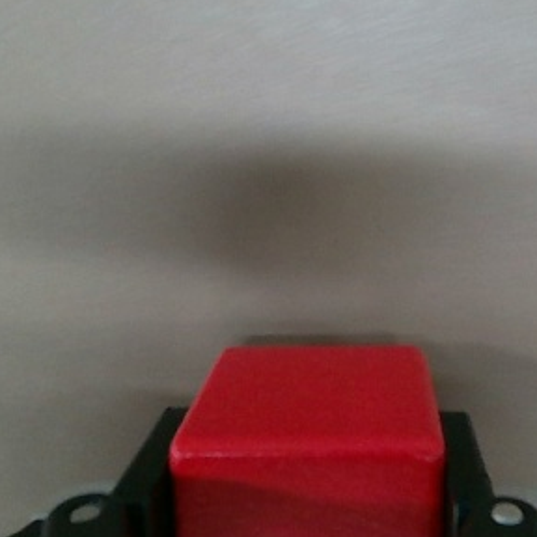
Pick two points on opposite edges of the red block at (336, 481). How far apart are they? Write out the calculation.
Real size: about 4.8 cm
Edges: (174, 481), (442, 481)
Apparent size = 442 - 174 = 268 px
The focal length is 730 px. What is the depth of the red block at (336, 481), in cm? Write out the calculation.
Depth = focal length * real size / apparent size = 730 * 4.8 / 268 = 13.1 cm
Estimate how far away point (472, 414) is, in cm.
18.8
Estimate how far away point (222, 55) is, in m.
0.177
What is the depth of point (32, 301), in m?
0.183
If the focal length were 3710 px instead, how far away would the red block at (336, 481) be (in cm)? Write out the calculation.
Depth = focal length * real size / apparent size = 3710 * 4.8 / 268 = 66.4 cm
